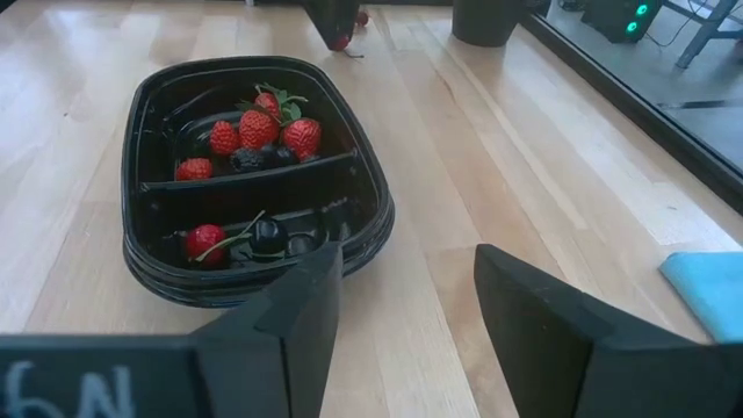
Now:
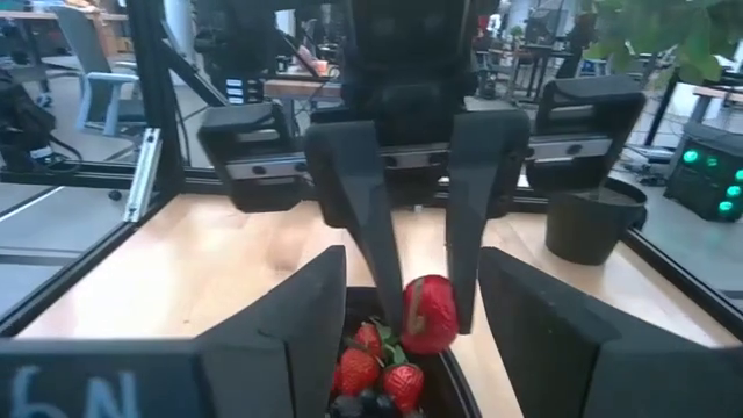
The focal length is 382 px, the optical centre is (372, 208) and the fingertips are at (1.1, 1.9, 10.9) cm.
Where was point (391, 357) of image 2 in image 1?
[289, 116]
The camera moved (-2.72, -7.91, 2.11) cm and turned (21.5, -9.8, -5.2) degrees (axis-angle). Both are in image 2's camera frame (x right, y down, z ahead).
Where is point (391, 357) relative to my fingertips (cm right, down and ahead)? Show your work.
Match in image 1: (289, 116)
Lens distortion: small
Corrected for the turn = (289, 116) rotated by (-21.5, 9.8, 5.2) degrees = (359, 258)
Parallax in y = 258 − 357 = -99 px
Pixels from centre = 258 − 208 = 50 px
Depth = (focal length × move down − pixels from centre × move ahead) / parallax = (382 × (-7.91) − 50 × 2.11) / (-99) = (-3021.62 − 105.5) / (-99) = -3127.12 / (-99) = 31.6 cm
Right of the camera = (x − centre x) × depth / focal length = (391 − 372) × 31.6 / 382 = 1.6 cm
Down from the camera = (y − centre y) × depth / focal length = (357 − 208) × 31.6 / 382 = 12.3 cm
Offset = (right, down, depth) − fingertips = (1.6, 12.3, 31.6) − (1.1, 1.9, 10.9) = (0.5, 10.4, 20.7) cm
If I closed now, would that point be between the fingertips? no
